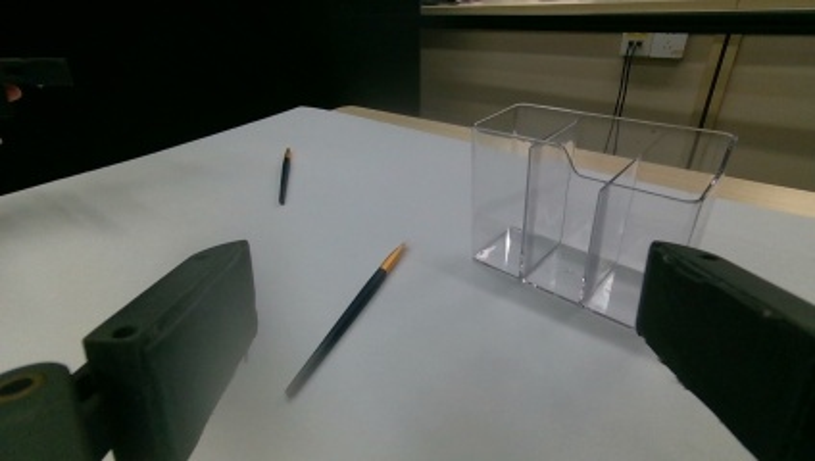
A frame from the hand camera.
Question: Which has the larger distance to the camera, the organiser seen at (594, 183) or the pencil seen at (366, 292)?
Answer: The pencil

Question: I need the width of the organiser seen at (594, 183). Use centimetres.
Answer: 12.7 cm

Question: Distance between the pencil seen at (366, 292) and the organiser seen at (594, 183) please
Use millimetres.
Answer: 151 mm

